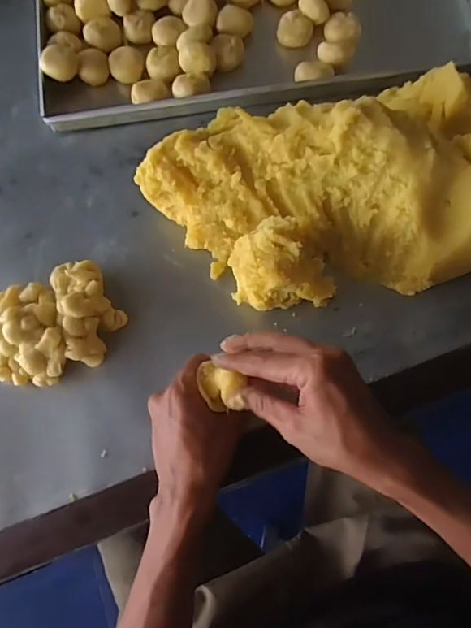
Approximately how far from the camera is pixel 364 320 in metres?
0.46

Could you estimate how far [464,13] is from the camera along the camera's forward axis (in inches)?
22.63

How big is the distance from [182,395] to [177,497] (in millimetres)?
79

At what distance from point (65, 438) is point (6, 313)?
0.13 m

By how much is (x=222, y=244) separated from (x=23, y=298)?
0.664ft

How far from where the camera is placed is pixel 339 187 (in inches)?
17.67

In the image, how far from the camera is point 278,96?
516mm

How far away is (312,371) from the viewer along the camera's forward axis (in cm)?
31.8

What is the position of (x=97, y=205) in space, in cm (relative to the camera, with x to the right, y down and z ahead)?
(-14.9, -11.6, 52.8)

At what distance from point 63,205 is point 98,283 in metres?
0.12

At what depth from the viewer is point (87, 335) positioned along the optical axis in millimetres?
455

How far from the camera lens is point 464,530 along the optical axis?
31.1 cm

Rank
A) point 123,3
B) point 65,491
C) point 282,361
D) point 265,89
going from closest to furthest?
point 282,361, point 65,491, point 265,89, point 123,3

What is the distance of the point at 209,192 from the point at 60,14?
0.31 meters

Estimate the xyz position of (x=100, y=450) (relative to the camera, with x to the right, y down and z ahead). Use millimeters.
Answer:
(-125, 127, 439)

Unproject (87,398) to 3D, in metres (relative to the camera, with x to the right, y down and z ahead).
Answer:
(-0.142, 0.083, 0.460)

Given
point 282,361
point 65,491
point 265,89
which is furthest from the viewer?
point 265,89

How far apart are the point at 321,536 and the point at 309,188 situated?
0.37 m

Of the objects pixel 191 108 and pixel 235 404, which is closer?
pixel 235 404

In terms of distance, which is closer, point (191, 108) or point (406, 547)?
point (406, 547)

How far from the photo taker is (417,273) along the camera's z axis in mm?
454

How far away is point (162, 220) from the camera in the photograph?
513mm

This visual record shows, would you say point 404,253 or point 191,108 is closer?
point 404,253
